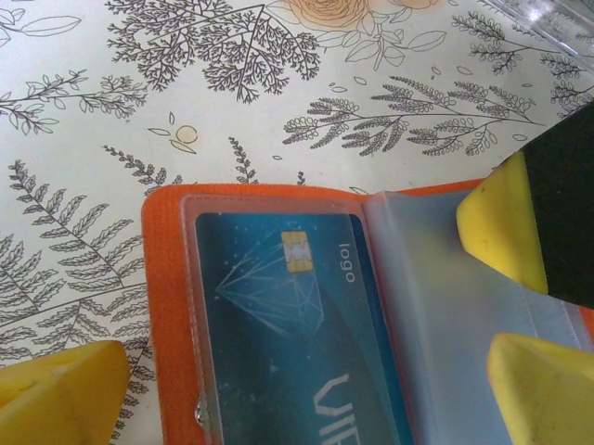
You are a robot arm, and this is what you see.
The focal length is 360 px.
<question>Compute the lateral displacement of the orange card holder near <165, 279> from the center of the fingertips. Use mm.</question>
<answer>left 31</answer>
<question>From the hand camera, give the orange card holder near <165, 279>'s vertical offset from the gripper centerline. Use mm.</question>
<answer>up 27</answer>
<question>From where this photo was taken, how far away is the orange card holder near <165, 279>, in mm? Digits only.</question>
<answer>78</answer>
